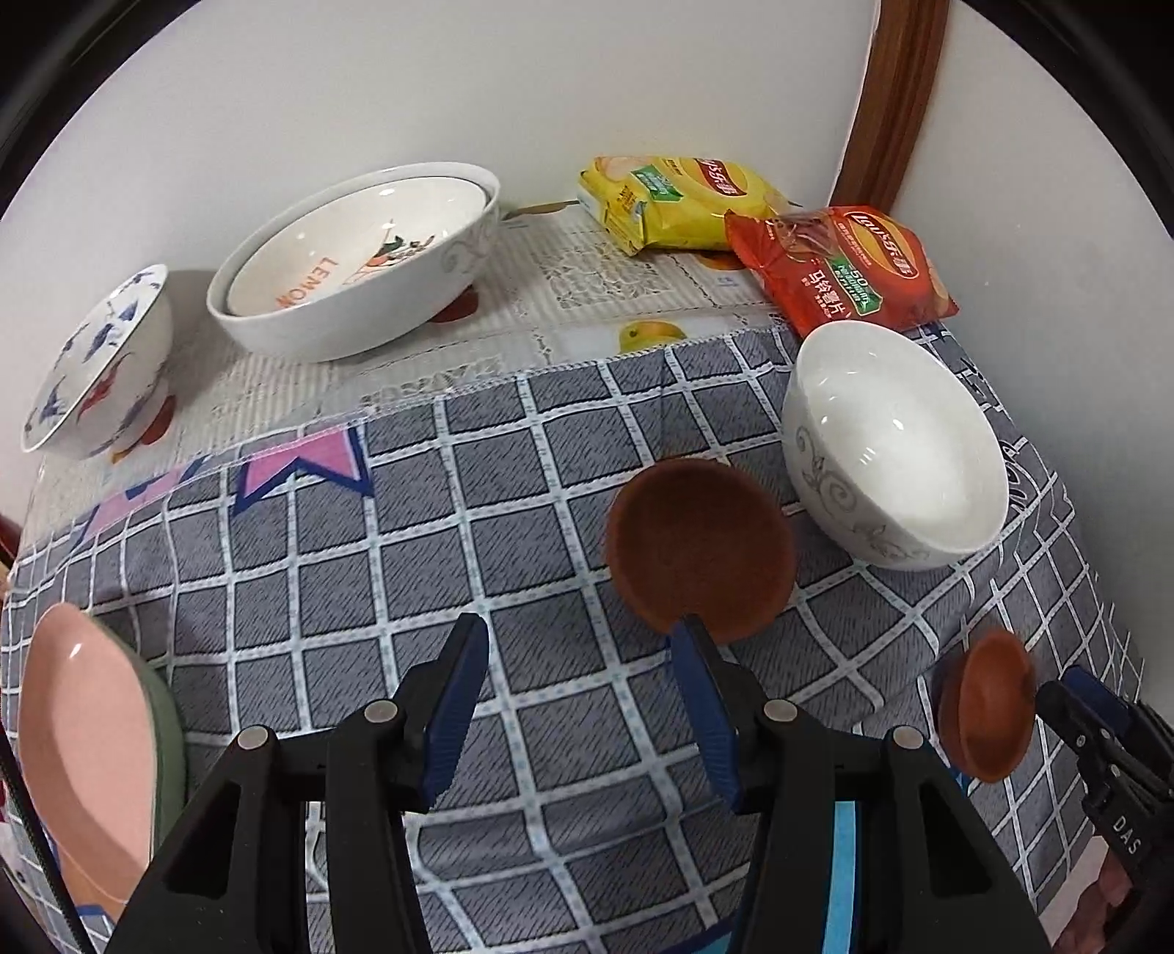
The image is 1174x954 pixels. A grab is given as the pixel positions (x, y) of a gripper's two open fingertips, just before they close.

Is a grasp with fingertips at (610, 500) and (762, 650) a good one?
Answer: Yes

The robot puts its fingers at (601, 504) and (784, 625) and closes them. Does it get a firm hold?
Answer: Yes

